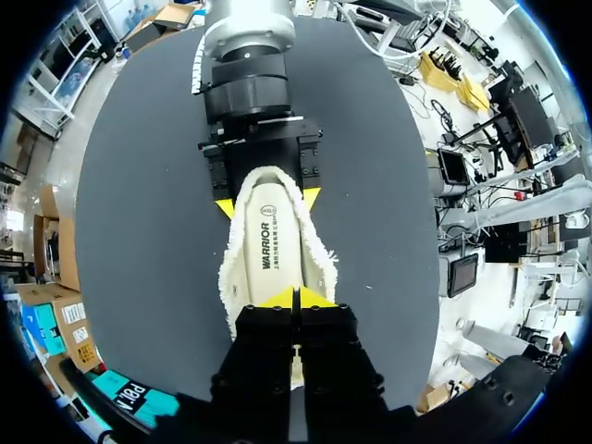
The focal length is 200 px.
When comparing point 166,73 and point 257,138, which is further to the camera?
point 166,73

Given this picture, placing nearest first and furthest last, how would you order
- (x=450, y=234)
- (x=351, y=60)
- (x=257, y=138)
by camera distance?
(x=257, y=138) < (x=351, y=60) < (x=450, y=234)

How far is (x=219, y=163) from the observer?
195 mm

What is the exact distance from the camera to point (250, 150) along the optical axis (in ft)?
0.807

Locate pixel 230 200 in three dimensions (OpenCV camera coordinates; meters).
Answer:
(-0.075, -0.020, 0.211)

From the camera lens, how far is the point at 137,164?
0.225m

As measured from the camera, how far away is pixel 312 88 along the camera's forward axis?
0.890 feet

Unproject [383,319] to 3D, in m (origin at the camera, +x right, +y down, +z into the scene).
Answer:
(0.125, 0.149, 0.238)

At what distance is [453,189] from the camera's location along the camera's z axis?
0.804 m

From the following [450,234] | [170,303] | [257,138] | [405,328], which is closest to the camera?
[257,138]

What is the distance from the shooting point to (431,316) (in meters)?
0.247

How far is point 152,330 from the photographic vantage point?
0.198 m

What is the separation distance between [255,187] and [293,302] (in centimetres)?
12.8

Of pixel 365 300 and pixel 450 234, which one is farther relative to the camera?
pixel 450 234

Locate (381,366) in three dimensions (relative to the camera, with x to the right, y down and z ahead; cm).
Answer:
(13.6, 24.3, 22.8)

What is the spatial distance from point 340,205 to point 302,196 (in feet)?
0.212

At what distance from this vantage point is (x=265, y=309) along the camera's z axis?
3.25 inches

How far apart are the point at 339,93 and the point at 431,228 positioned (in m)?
0.270

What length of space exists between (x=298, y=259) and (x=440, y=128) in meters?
1.877

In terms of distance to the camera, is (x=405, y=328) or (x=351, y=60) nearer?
(x=405, y=328)

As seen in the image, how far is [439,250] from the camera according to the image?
2.963ft

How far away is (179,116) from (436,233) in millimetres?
461

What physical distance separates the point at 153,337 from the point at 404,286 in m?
0.394
